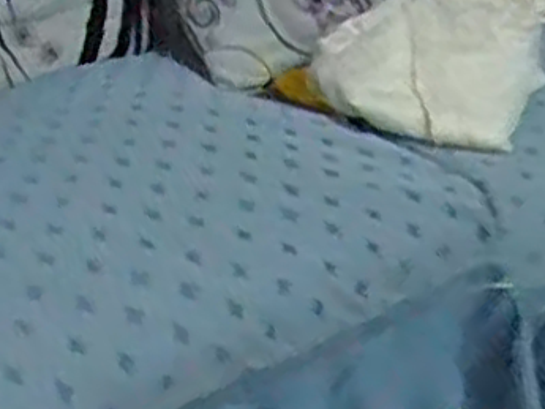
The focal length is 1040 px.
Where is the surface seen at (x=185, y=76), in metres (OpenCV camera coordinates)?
(-0.107, -0.158, 1.273)

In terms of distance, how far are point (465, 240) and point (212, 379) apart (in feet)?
1.059

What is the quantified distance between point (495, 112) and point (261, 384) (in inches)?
18.75

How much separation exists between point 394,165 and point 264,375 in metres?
0.327

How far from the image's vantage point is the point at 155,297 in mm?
989

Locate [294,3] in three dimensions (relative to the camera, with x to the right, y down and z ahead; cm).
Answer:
(3.0, -27.4, 141.1)

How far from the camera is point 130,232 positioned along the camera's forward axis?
1.036 metres

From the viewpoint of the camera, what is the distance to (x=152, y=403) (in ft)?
3.055

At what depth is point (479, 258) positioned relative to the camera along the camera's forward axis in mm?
1134

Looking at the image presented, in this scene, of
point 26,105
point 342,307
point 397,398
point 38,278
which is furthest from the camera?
point 26,105

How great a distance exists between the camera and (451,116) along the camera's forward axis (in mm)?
1266

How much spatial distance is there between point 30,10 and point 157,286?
1.872 ft

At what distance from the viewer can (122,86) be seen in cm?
127.3

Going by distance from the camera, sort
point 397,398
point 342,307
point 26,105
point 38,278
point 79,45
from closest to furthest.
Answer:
point 38,278, point 342,307, point 397,398, point 26,105, point 79,45

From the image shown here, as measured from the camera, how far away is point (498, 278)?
1.163 meters

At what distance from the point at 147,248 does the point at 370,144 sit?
0.354m

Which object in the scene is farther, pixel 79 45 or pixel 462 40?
pixel 79 45

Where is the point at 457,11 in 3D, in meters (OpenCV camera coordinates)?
(0.244, -0.255, 1.374)

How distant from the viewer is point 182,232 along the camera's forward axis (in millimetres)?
1044

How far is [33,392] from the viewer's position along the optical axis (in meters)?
0.893

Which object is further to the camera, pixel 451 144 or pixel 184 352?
pixel 451 144

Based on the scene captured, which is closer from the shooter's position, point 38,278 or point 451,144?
point 38,278

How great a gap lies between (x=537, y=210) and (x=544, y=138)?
4.17 inches
